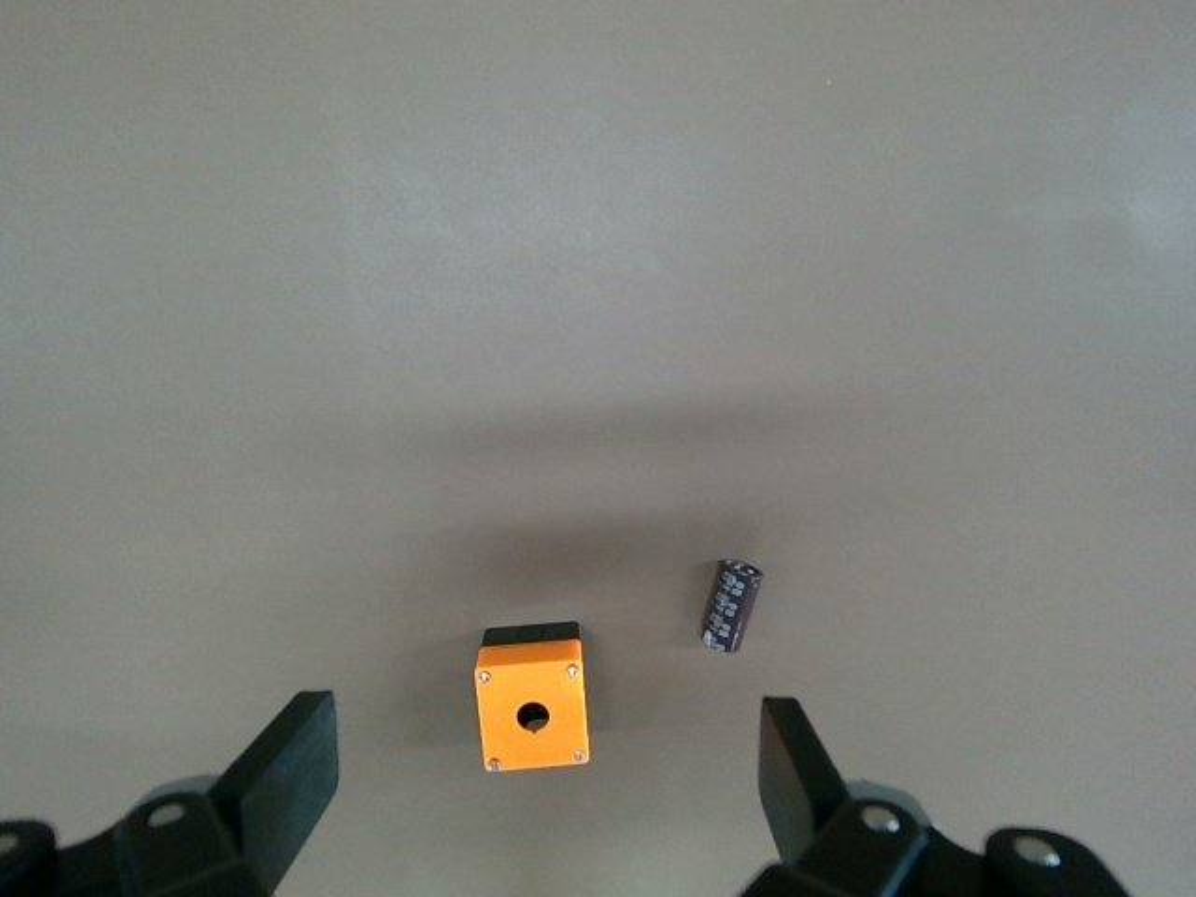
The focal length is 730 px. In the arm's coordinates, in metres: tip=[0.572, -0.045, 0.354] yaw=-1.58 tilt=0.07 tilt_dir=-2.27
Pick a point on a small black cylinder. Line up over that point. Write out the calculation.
Small black cylinder: pixel (737, 580)
Going straight down, the gripper lands at: (556, 456)
Offset right in the image ~ 0.128 m
Offset up in the image ~ -0.090 m
Image right, in the arm's axes = (cos(yaw), sin(yaw)) = (cos(-1.58), sin(-1.58)) = (-0.009, -1.000)
Image up, in the arm's axes = (-sin(yaw), cos(yaw)) = (1.000, -0.009)
Move = offset right * image right + offset up * image up = 0.128 * (-0.009, -1.000) + (-0.090) * (1.000, -0.009) = (-0.091, -0.127) m
New position = tip + move = (0.572, -0.045) + (-0.091, -0.127) = (0.481, -0.172) m
Distance to move = sqrt((-0.091)**2 + (-0.127)**2) = 0.156 m
Lined up before the move (within 0.02 m)? 0.156 >= 0.02, so no
